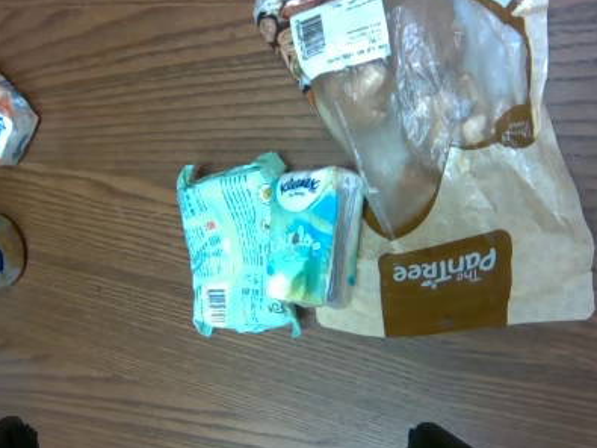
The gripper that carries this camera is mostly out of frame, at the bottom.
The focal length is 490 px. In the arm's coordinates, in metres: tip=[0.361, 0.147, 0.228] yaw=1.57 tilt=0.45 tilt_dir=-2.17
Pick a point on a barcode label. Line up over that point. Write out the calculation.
Barcode label: at (216, 292)
Spot straight below the gripper: (363, 269)
Error right in the image ≈ -0.099 m
Error up in the image ≈ -0.027 m
Image right, in the arm's axes = (cos(yaw), sin(yaw)) = (cos(1.57), sin(1.57)) = (0.001, 1.000)
Image up, in the arm's axes = (-sin(yaw), cos(yaw)) = (-1.000, 0.001)
Move = error right × image right + error up × image up = -0.099 × (0.001, 1.000) + (-0.027) × (-1.000, 0.001) = (0.027, -0.099) m
Target = tip + move = (0.361, 0.147) + (0.027, -0.099) = (0.388, 0.048) m
Length of the move = √(0.027² + (-0.099)²) = 0.103 m
Already lined up (within 0.02 m)? 0.103 ≥ 0.02, so no
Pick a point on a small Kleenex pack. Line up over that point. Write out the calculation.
Small Kleenex pack: at (318, 202)
Spot straight below the gripper: (363, 269)
Error right in the image ≈ -0.023 m
Error up in the image ≈ 0.037 m
Image right, in the arm's axes = (cos(yaw), sin(yaw)) = (cos(1.57), sin(1.57)) = (0.001, 1.000)
Image up, in the arm's axes = (-sin(yaw), cos(yaw)) = (-1.000, 0.001)
Move = error right × image right + error up × image up = -0.023 × (0.001, 1.000) + 0.037 × (-1.000, 0.001) = (-0.037, -0.023) m
Target = tip + move = (0.361, 0.147) + (-0.037, -0.023) = (0.324, 0.124) m
Length of the move = √((-0.037)² + (-0.023)²) = 0.044 m
Already lined up (within 0.02 m)? 0.044 ≥ 0.02, so no
